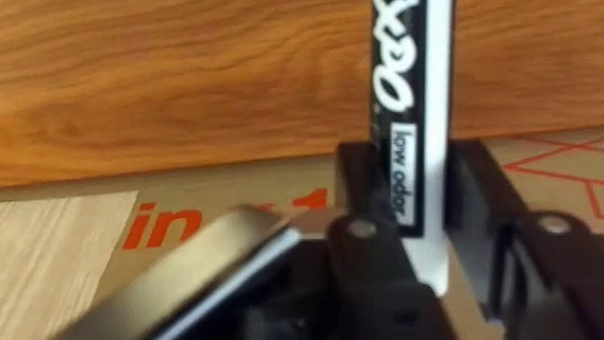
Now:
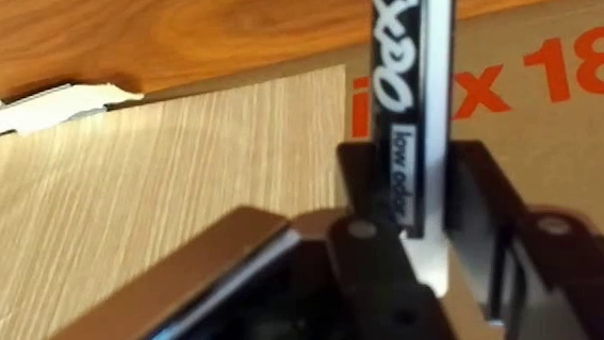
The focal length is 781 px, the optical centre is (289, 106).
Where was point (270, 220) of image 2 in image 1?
on the gripper
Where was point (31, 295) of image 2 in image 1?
out of view
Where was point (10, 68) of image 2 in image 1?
out of view
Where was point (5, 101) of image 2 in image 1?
out of view
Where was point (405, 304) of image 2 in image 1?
on the gripper
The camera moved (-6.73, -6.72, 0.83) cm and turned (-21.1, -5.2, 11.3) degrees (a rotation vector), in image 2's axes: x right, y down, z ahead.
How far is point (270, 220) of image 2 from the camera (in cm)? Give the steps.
Same point in image 1: it moves with the camera, so can't triangulate
Depth: about 12.4 cm
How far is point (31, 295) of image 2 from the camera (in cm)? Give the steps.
Same point in image 1: out of view, so can't triangulate
Depth: about 35.3 cm
